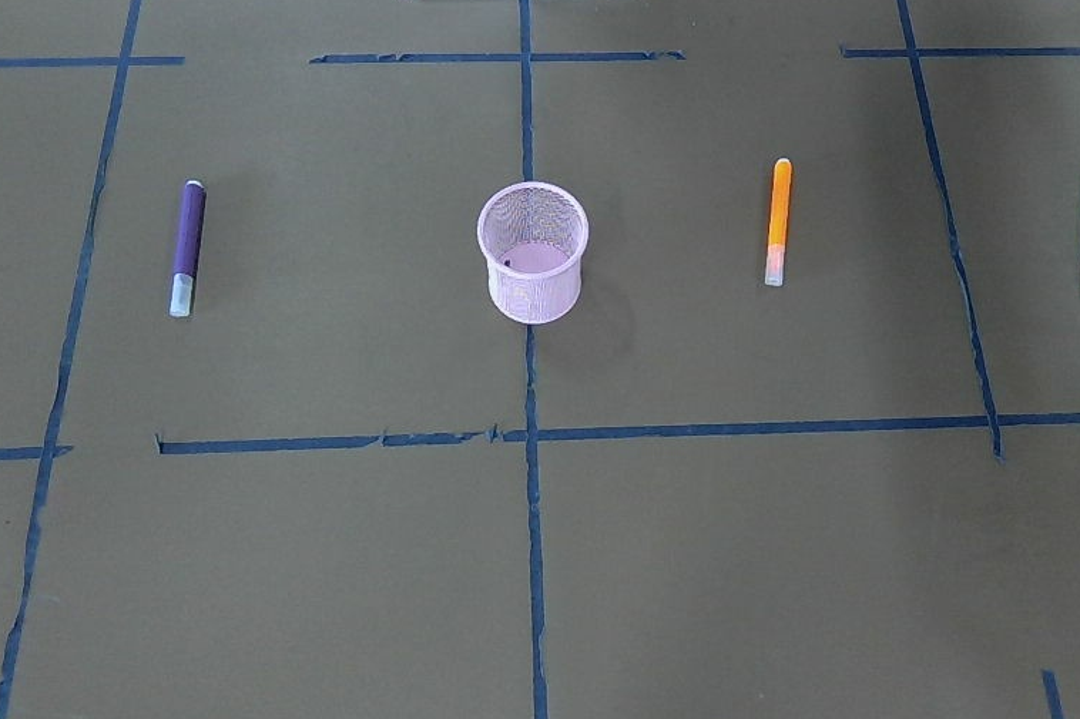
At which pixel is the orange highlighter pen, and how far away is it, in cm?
(780, 222), 92.0 cm
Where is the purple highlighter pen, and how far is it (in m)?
(193, 207), 0.899 m
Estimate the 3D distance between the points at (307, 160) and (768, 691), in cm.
62.3
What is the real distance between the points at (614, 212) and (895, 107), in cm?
31.4
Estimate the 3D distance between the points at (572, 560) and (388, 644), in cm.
15.6
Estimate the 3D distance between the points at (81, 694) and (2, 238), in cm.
41.2
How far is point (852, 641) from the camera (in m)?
0.78
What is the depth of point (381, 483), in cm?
81.3
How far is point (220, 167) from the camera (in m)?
0.93
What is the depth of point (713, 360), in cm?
87.1
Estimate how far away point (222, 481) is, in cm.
81.0
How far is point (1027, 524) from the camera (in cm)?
81.8
